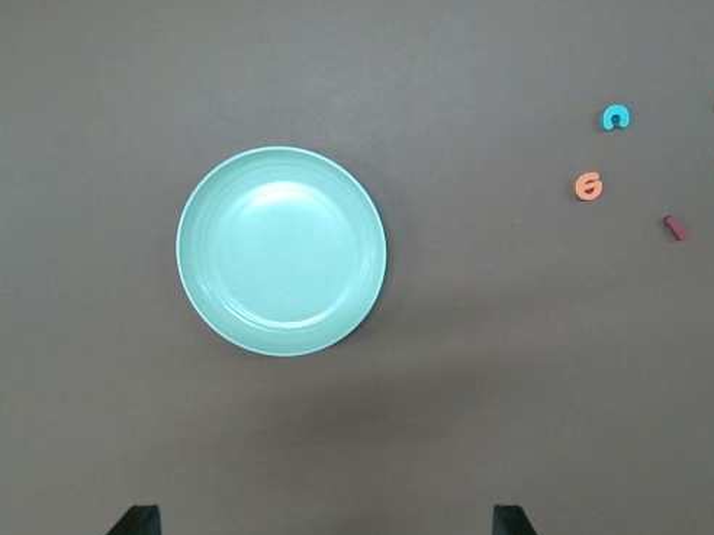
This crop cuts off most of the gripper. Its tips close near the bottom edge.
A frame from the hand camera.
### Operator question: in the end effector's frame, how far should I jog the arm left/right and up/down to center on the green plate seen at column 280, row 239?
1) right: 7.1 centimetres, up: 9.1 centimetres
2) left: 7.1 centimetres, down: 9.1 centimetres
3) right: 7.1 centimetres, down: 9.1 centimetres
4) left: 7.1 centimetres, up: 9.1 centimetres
4)

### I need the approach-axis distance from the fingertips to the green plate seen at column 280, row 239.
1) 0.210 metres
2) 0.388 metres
2)

